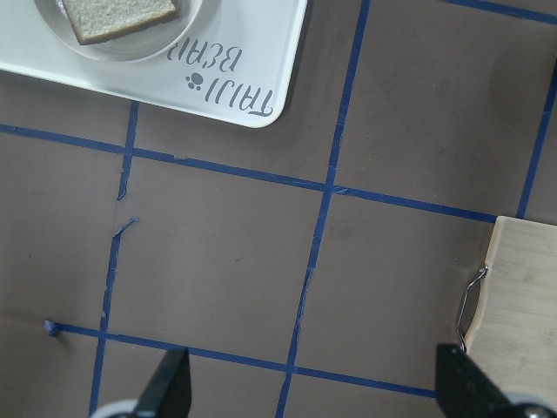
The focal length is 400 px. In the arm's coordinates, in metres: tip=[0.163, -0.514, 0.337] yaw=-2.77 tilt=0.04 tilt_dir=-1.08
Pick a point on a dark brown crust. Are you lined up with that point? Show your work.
Dark brown crust: pixel (97, 39)
Going straight down, the gripper lands at: (292, 235)
Offset right in the image ≈ -0.209 m
Offset up in the image ≈ 0.227 m
Image right, in the arm's axes = (cos(yaw), sin(yaw)) = (cos(-2.77), sin(-2.77)) = (-0.932, -0.363)
Image up, in the arm's axes = (-sin(yaw), cos(yaw)) = (0.363, -0.932)
Move = offset right * image right + offset up * image up = -0.209 * (-0.932, -0.363) + 0.227 * (0.363, -0.932) = (0.277, -0.136) m
New position = tip + move = (0.163, -0.514) + (0.277, -0.136) = (0.440, -0.650) m
Length of the move = sqrt(0.277^2 + (-0.136)^2) = 0.309 m
Lined up (within 0.02 m)? 0.309 >= 0.02, so no
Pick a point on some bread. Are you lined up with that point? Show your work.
Bread: pixel (99, 21)
Going straight down, the gripper lands at: (292, 235)
Offset right in the image ≈ -0.203 m
Offset up in the image ≈ 0.244 m
Image right, in the arm's axes = (cos(yaw), sin(yaw)) = (cos(-2.77), sin(-2.77)) = (-0.932, -0.363)
Image up, in the arm's axes = (-sin(yaw), cos(yaw)) = (0.363, -0.932)
Move = offset right * image right + offset up * image up = -0.203 * (-0.932, -0.363) + 0.244 * (0.363, -0.932) = (0.278, -0.154) m
New position = tip + move = (0.163, -0.514) + (0.278, -0.154) = (0.441, -0.668) m
Length of the move = sqrt(0.278^2 + (-0.154)^2) = 0.318 m
Lined up (within 0.02 m)? 0.318 >= 0.02, so no
